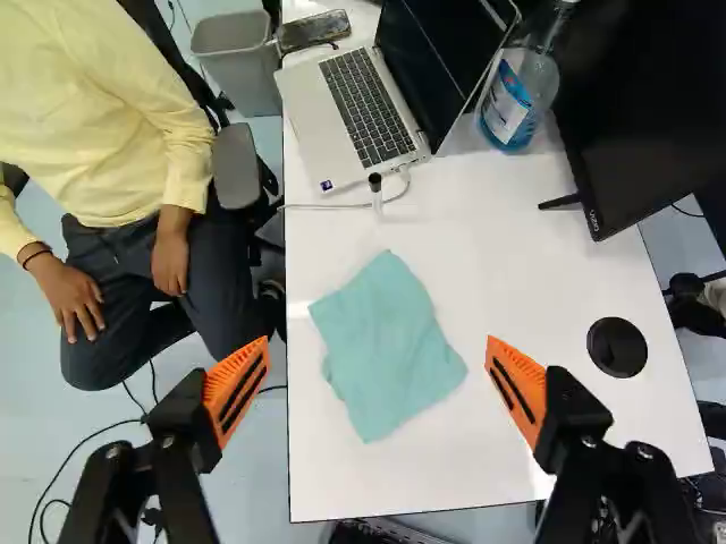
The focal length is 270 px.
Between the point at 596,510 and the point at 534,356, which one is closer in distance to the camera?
the point at 596,510

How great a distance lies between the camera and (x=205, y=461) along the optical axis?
11.7cm

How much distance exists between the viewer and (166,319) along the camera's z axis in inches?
32.11

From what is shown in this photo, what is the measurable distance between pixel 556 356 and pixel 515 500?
208 millimetres

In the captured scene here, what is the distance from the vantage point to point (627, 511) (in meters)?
0.094

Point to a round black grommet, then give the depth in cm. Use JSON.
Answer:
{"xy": [617, 347], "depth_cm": 40.2}

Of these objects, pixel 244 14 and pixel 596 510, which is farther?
pixel 244 14

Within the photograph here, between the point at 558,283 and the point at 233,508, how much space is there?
4.575 ft

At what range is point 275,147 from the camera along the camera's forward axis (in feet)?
4.853

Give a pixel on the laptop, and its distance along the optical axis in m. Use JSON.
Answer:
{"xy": [340, 125], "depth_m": 0.517}

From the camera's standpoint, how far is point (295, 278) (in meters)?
0.457

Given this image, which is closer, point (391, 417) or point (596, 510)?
point (596, 510)

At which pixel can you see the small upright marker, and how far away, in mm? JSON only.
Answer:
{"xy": [376, 193], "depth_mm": 392}

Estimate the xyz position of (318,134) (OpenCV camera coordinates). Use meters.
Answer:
(-0.104, -0.280, 0.515)

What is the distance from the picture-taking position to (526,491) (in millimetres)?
369

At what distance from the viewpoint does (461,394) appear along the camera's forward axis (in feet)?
1.318

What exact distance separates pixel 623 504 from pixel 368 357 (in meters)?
0.330

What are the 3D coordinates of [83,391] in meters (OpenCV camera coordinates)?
(-1.320, 0.501, 1.201)

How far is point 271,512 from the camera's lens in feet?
3.466

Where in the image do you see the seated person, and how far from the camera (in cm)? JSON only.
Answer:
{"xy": [102, 125], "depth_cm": 50.2}

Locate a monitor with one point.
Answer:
[681, 125]

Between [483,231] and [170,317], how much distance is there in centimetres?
91.0

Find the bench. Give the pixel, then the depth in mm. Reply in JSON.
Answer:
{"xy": [340, 487], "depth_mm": 381}
